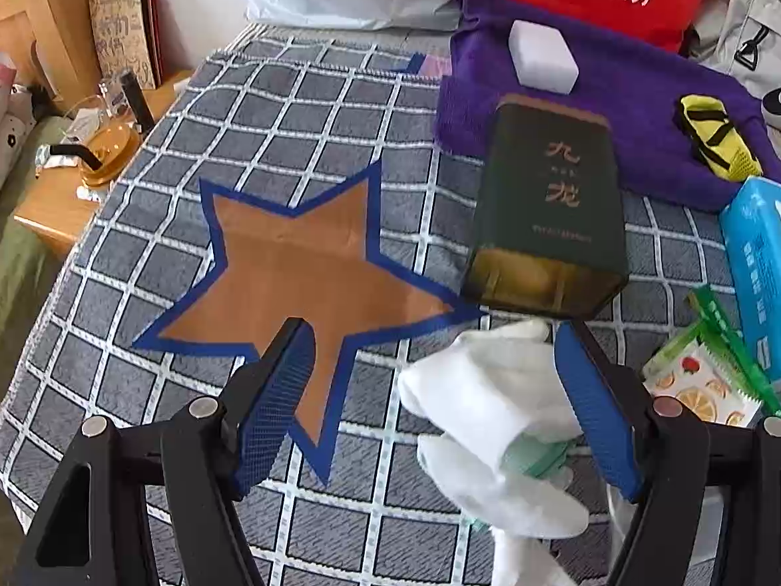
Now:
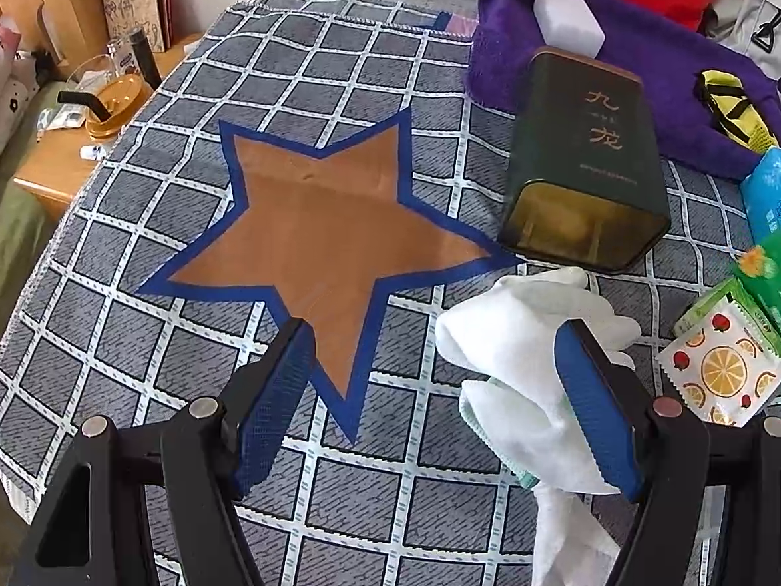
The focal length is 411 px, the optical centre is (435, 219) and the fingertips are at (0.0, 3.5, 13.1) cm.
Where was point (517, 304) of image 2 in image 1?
[470, 364]
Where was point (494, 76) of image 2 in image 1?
[464, 121]
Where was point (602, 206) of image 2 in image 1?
[559, 263]
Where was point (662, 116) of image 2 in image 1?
[633, 155]
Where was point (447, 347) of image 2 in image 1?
[409, 400]
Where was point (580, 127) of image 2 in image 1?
[538, 183]
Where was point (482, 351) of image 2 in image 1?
[437, 408]
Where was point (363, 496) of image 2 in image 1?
[336, 531]
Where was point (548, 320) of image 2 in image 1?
[503, 375]
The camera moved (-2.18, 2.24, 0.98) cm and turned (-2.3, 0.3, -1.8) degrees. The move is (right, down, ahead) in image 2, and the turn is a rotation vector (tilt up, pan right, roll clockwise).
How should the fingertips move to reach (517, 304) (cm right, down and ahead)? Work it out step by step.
Match in image 1: (470, 364)
Lens distortion: small
With the camera's turn undone = (470, 364) rotated by (2.3, -0.3, 1.8) degrees = (463, 347)
Disparity in x = 463 - 517 = -54 px
Pixels from centre = 463 - 435 = 28 px
Depth = (focal length · move right - pixels from centre · move ahead) / disparity = (411 · (-2.18) - 28 · 0.98) / (-54) = (-895.98 - 27.44) / (-54) = -923.42 / (-54) = 17.1 cm
Right of the camera ≈ 3.5 cm
Down from the camera ≈ 3.7 cm
From the fingertips = (right, down, depth) - fingertips = (3.5, 3.7, 17.1) - (0.0, 3.5, 13.1) = (3.5, 0.2, 4.0) cm
Is that point where the fingertips would close? no
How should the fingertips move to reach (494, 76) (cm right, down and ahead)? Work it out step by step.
Match in image 1: (464, 121)
Lens distortion: too large to triangulate
Estimated depth ≈ 26.6 cm
Right of the camera ≈ 4.0 cm
Down from the camera ≈ -9.7 cm
From the fingertips = (right, down, depth) - fingertips = (4.0, -9.7, 26.6) - (0.0, 3.5, 13.1) = (4.0, -13.2, 13.5) cm
Is that point where the fingertips would close? no
